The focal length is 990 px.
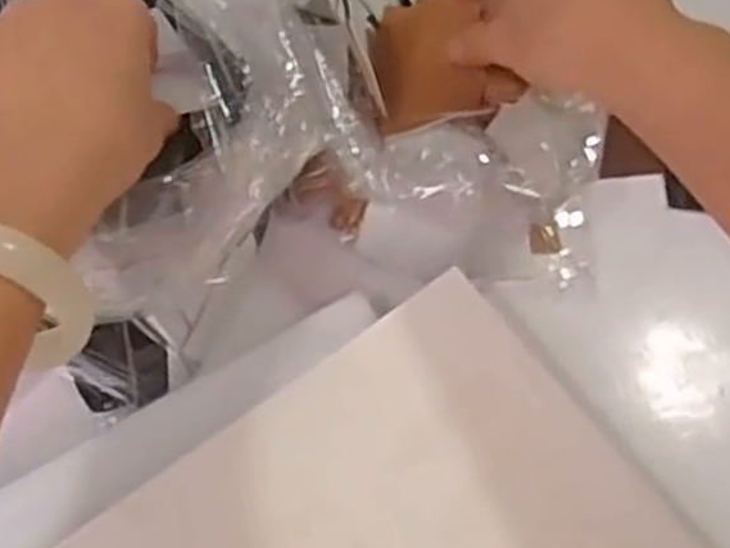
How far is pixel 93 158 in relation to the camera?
301 mm

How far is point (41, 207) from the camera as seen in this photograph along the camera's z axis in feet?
0.935

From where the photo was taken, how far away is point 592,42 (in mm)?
361

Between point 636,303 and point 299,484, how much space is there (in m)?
0.184

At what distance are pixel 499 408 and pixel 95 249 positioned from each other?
6.64 inches

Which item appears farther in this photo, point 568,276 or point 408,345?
point 568,276

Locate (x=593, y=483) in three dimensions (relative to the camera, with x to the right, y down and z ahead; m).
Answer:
(0.082, 0.076, 0.401)

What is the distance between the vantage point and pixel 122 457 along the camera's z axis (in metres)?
0.387

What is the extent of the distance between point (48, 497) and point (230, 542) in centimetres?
6.9

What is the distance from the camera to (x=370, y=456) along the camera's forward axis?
1.292ft

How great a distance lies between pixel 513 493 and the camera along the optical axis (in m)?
0.398

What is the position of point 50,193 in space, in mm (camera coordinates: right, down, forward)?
(-94, -24, 288)

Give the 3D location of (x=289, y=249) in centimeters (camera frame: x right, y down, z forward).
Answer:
(-3.6, -1.2, 46.2)

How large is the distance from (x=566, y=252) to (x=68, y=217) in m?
0.261

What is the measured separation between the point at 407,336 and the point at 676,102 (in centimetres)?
13.8

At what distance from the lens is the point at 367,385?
402mm

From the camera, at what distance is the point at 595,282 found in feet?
1.572

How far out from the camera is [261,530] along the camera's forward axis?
374mm

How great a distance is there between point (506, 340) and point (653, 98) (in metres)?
0.117
